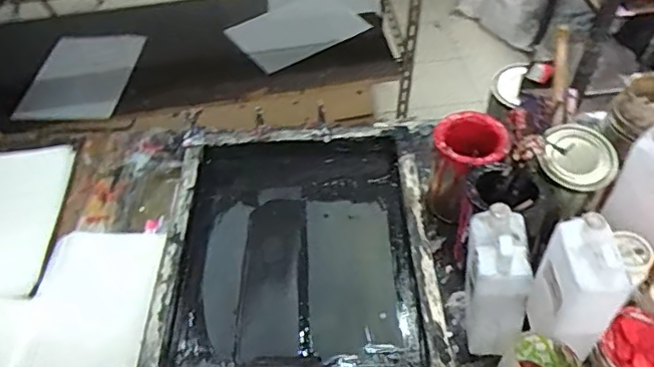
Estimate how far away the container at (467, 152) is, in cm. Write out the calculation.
Opposite edges: (499, 121), (430, 211)
Real size ≈ 17.4 cm
Apparent size = √((499 − 430)² + (211 − 121)²) = 113 px
Focal length ≈ 570 px
Distance from the camera = focal length × real size ÷ apparent size = 570 × 17.4 ÷ 113 = 87.8 cm
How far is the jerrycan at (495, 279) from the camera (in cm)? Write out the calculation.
Opposite edges: (499, 203), (499, 355)
Real size ≈ 18.7 cm
Apparent size = 355 − 203 = 152 px
Distance from the camera = focal length × real size ÷ apparent size = 570 × 18.7 ÷ 152 = 70.1 cm
